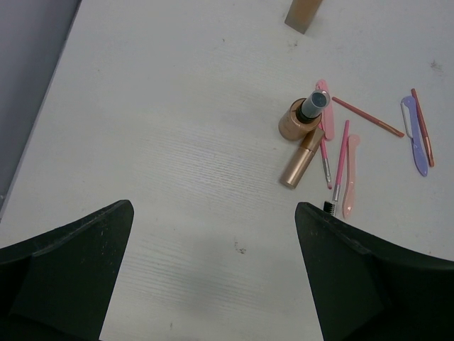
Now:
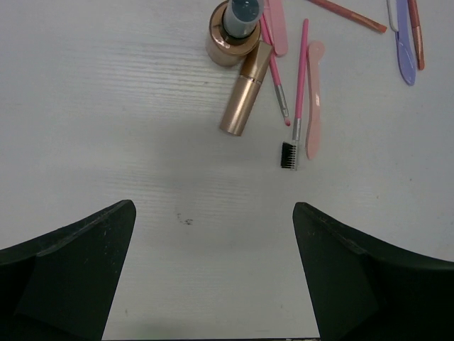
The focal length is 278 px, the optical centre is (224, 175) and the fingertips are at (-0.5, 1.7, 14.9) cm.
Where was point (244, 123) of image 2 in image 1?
[299, 179]
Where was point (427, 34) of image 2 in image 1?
[434, 143]
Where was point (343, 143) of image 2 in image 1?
[372, 210]
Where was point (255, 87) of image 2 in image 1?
[310, 155]
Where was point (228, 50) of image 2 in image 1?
[298, 125]
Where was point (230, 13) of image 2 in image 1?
[309, 101]
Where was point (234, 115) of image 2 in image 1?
[293, 172]
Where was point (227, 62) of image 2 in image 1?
[292, 136]
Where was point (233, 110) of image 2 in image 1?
[292, 168]
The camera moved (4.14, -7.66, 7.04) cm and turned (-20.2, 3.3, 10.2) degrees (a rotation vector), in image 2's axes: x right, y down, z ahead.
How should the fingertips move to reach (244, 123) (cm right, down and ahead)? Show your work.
Same point in image 1: (299, 179)
Lens distortion: small
Corrected for the turn = (299, 179) rotated by (20.2, -3.3, -10.2) degrees = (277, 65)
Parallax in y = 65 - 123 = -58 px
Pixels from centre = 65 - 175 = -110 px
Depth = (focal length * move down - pixels from centre * move ahead) / parallax = (278 * (-7.66) - (-110) * 7.04) / (-58) = (-2129.48 - (-774.4)) / (-58) = -1355.08 / (-58) = 23.4 cm
Right of the camera = (x - centre x) * depth / focal length = (244 - 224) * 23.4 / 278 = 1.7 cm
Down from the camera = (y - centre y) * depth / focal length = (123 - 175) * 23.4 / 278 = -4.4 cm
From the fingertips = (right, down, depth) - fingertips = (1.7, -4.4, 23.4) - (-0.5, 1.7, 14.9) = (2.2, -6.1, 8.5) cm
Is that point where the fingertips would close? no
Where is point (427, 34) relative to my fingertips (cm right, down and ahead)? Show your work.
Same point in image 1: (434, 143)
Lens distortion: small
Corrected for the turn = (434, 143) rotated by (20.2, -3.3, -10.2) degrees = (417, -2)
Parallax in y = -2 - 34 = -36 px
Pixels from centre = -2 - 175 = -177 px
Depth = (focal length * move down - pixels from centre * move ahead) / parallax = (278 * (-7.66) - (-177) * 7.04) / (-36) = (-2129.48 - (-1246.08)) / (-36) = -883.4 / (-36) = 24.5 cm
Right of the camera ~ 18.2 cm
Down from the camera ~ -12.6 cm
From the fingertips = (right, down, depth) - fingertips = (18.2, -12.6, 24.5) - (-0.5, 1.7, 14.9) = (18.7, -14.3, 9.6) cm
Is that point where the fingertips would close? no
